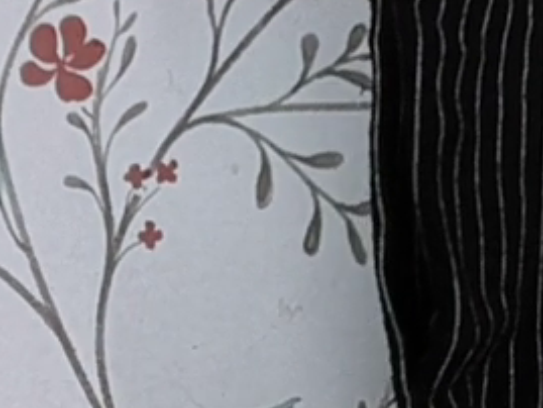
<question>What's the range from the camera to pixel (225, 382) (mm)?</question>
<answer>113 mm</answer>
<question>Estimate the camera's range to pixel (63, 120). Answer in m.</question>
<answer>0.118 m</answer>
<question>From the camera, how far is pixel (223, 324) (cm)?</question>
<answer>11.5 cm</answer>
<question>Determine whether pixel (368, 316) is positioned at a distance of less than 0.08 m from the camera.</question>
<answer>no</answer>
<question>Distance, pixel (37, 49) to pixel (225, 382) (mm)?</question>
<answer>67 mm</answer>
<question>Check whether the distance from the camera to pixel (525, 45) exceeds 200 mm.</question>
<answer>no</answer>
